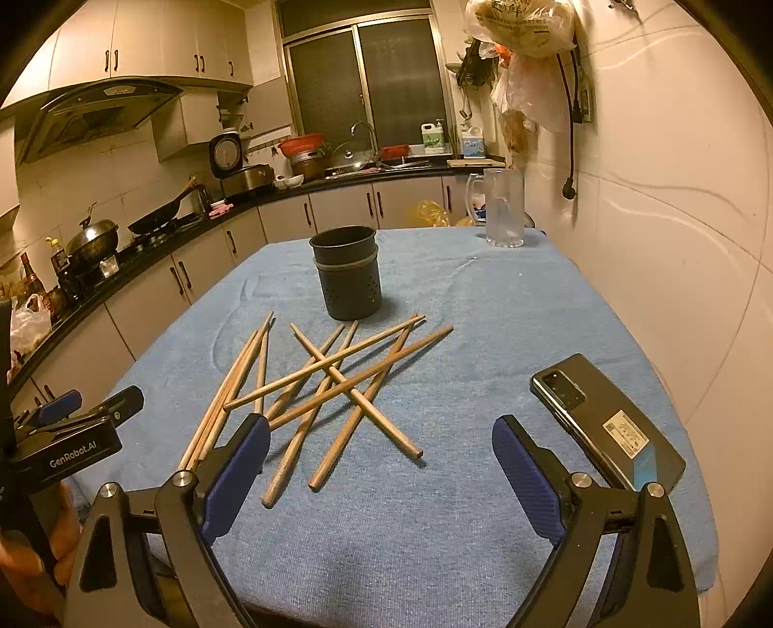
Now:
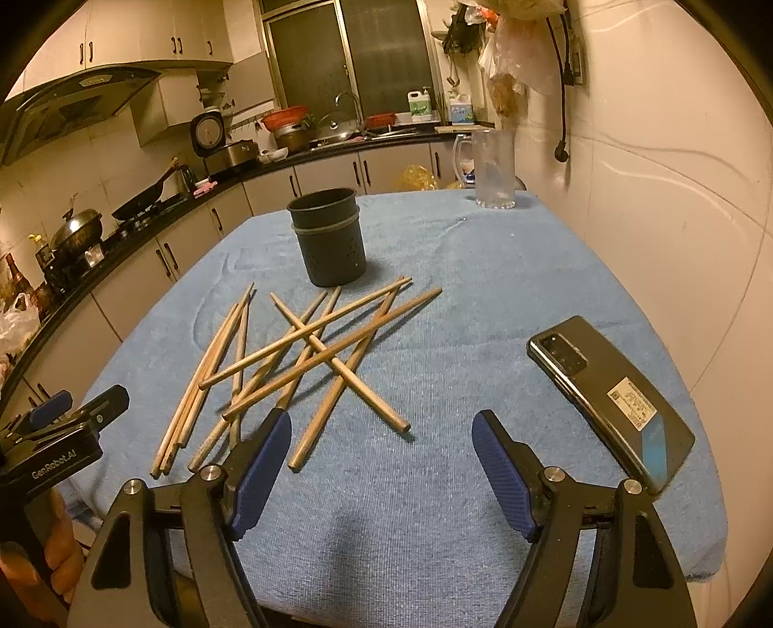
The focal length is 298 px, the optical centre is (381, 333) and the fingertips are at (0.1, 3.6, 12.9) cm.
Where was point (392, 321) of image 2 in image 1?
[406, 356]
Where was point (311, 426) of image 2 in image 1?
[331, 451]
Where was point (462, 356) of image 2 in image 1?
[471, 391]
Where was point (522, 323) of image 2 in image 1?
[527, 361]
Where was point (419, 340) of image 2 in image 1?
[431, 375]
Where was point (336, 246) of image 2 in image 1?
[355, 282]
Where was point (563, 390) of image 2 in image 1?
[562, 422]
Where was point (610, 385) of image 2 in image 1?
[606, 417]
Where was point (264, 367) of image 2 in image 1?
[284, 394]
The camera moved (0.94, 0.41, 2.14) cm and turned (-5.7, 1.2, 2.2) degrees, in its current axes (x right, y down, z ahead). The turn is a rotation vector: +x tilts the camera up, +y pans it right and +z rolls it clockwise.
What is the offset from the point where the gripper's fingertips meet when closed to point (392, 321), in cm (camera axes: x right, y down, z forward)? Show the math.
Match in image 1: (406, 356)
Lens distortion: small
Corrected for the turn = (406, 356) rotated by (5.7, -1.2, -2.2) degrees = (400, 325)
Parallax in x = 400 - 392 = 8 px, too small to triangulate
Depth: about 26.9 cm
Right of the camera = (x - centre x) * depth / focal length = (392 - 381) * 26.9 / 298 = 1.0 cm
Down from the camera = (y - centre y) * depth / focal length = (321 - 333) * 26.9 / 298 = -1.1 cm
From the fingertips = (right, down, depth) - fingertips = (1.0, -1.1, 26.9) - (0.1, 3.6, 12.9) = (0.9, -4.7, 14.0) cm
Between the fingers? no
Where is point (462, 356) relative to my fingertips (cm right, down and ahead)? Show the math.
Match in image 1: (471, 391)
Lens distortion: small
Corrected for the turn = (471, 391) rotated by (5.7, -1.2, -2.2) degrees = (465, 357)
Parallax in x = 465 - 462 = 3 px, too small to triangulate
Depth: about 23.3 cm
Right of the camera: about 6.6 cm
Down from the camera: about 1.9 cm
From the fingertips = (right, down, depth) - fingertips = (6.6, 1.9, 23.3) - (0.1, 3.6, 12.9) = (6.5, -1.7, 10.4) cm
Between the fingers? no
